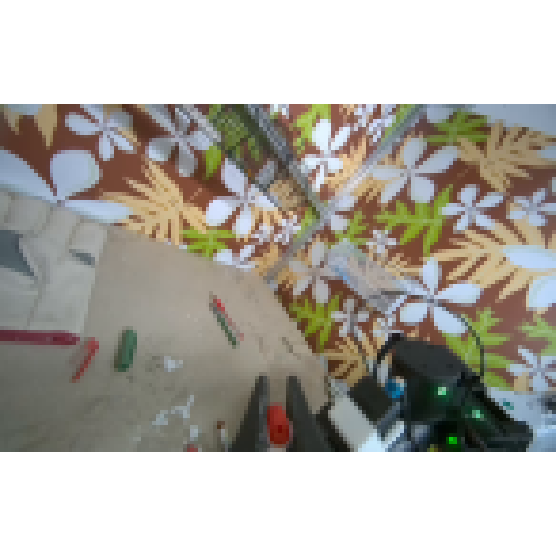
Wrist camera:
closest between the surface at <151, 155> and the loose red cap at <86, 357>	the loose red cap at <86, 357>
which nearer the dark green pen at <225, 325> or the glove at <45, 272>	the glove
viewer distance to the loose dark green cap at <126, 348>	0.27 m
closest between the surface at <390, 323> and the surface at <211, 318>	the surface at <211, 318>
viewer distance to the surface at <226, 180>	0.54 m
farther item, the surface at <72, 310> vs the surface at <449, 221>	the surface at <449, 221>
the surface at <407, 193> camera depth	0.73 m
